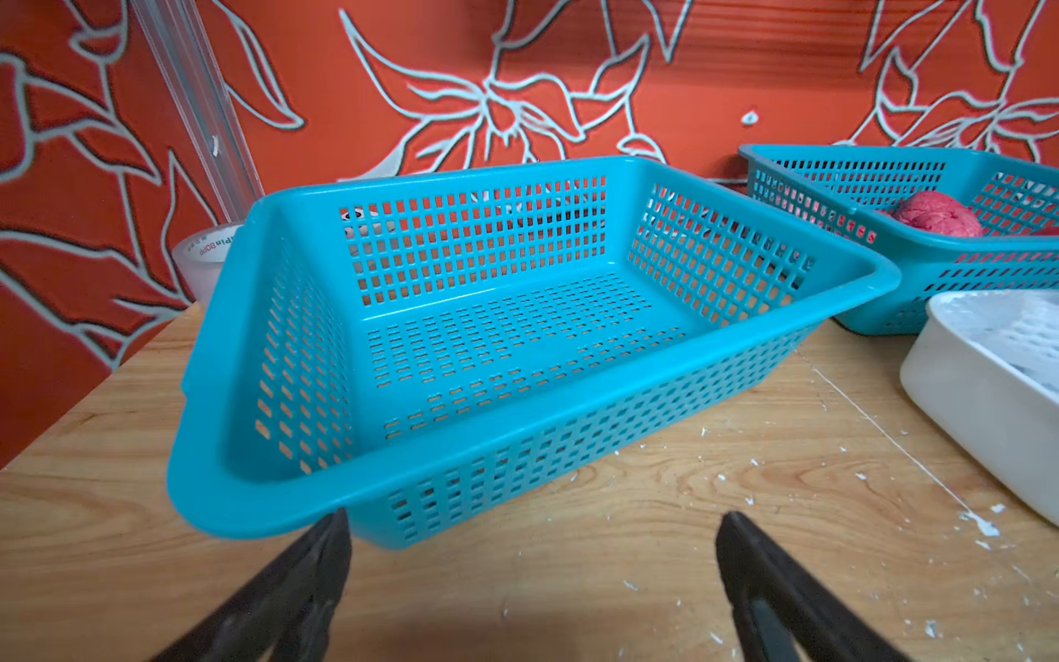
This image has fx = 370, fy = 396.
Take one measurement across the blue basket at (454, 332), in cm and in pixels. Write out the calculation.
Physical size ≈ 26.8 cm
Edges: (183, 384), (825, 319)
Size in pixels = √((825 - 183)² + (384 - 319)²) = 645 px
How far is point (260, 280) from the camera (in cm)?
18.5
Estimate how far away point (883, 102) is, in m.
0.46
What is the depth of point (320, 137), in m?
0.41
